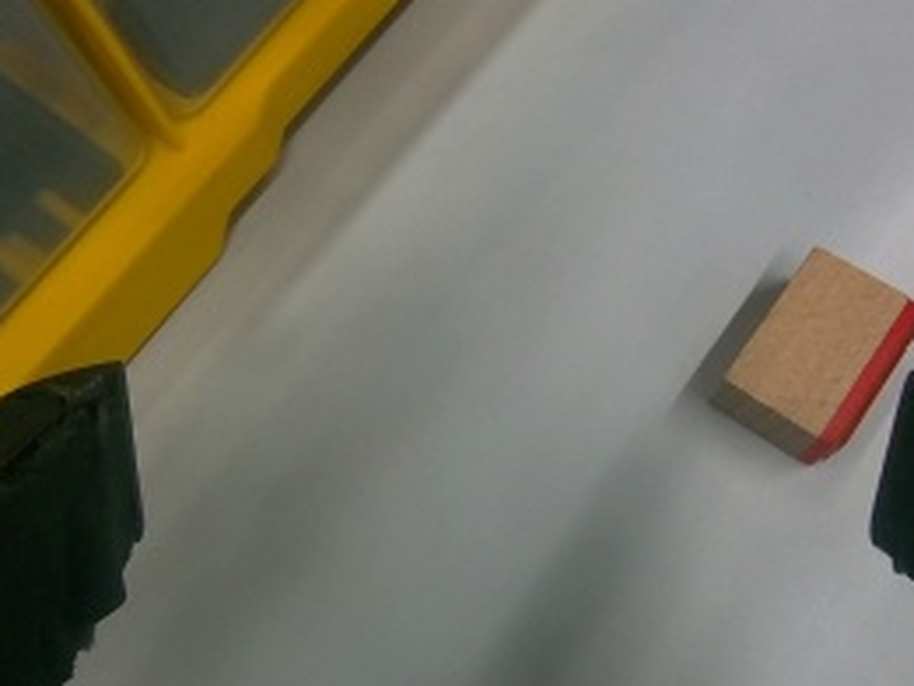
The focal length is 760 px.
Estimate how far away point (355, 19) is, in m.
0.18
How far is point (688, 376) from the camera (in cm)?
16.2
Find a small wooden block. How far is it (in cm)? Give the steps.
Position in the image: (824, 351)
Edges: (767, 435), (872, 278)
Span in the image = sqrt((872 - 767)^2 + (435 - 278)^2) = 189 px
True span ≈ 3.7 cm
Depth = focal length * true span / span in the image = 760 * 3.7 / 189 = 14.9 cm
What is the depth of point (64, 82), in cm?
13.9
